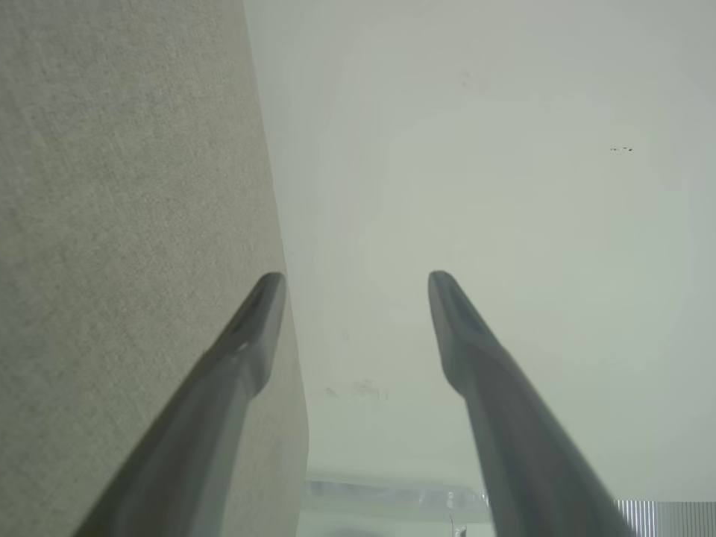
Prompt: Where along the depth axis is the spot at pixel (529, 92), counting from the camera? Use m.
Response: 0.508

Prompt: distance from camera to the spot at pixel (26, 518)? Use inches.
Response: 5.5

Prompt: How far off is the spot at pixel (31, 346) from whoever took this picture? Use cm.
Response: 13.6

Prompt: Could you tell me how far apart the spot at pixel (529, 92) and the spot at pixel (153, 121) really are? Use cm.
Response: 51.1

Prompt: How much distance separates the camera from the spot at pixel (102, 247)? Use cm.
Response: 16.3

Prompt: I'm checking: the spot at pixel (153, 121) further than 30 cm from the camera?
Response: no

